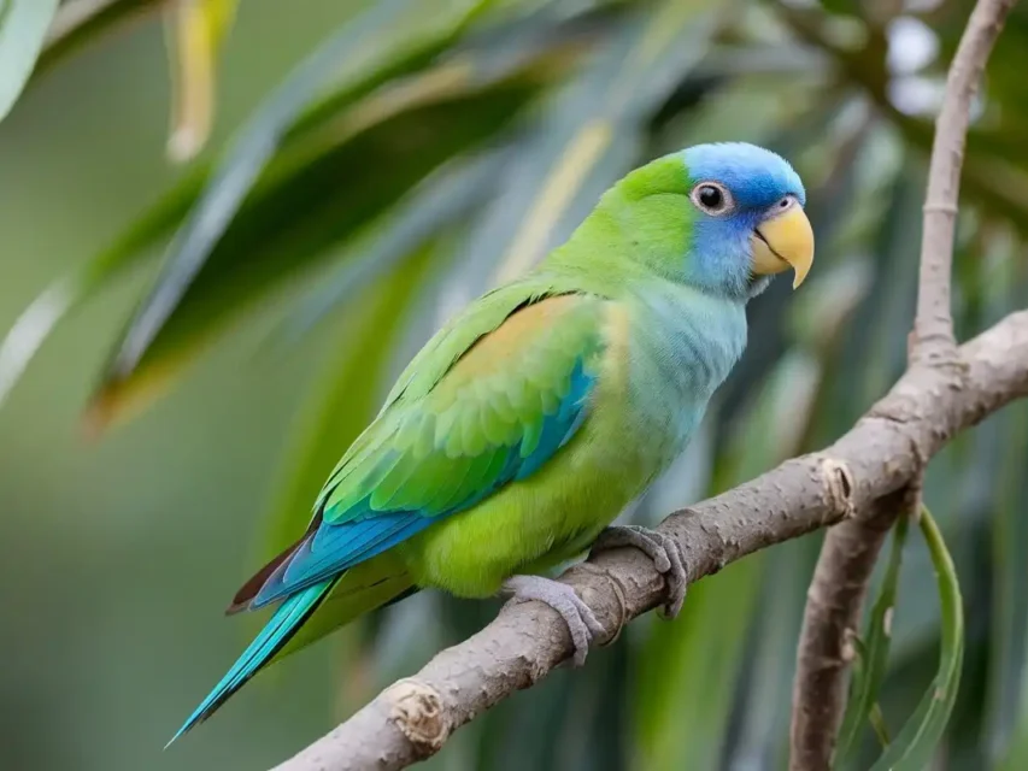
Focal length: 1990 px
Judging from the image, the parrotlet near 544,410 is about 175 millimetres long.
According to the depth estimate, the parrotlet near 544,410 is 408 millimetres from the camera.
